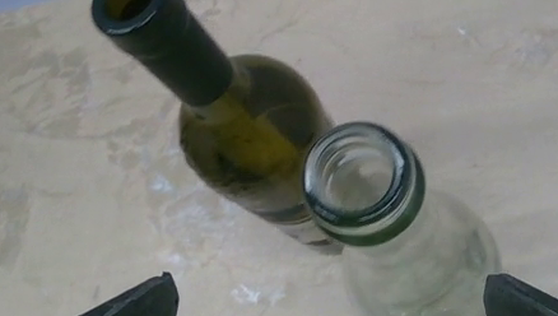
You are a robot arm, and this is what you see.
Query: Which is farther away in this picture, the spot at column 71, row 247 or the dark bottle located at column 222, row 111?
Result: The spot at column 71, row 247.
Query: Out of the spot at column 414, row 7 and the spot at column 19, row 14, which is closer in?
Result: The spot at column 414, row 7.
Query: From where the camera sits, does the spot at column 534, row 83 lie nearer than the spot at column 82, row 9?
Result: Yes.
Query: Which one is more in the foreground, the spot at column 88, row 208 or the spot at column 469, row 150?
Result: The spot at column 469, row 150.
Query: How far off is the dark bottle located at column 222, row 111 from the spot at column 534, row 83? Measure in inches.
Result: 11.8 in.
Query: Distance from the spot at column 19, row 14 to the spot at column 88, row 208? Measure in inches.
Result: 10.5 in.
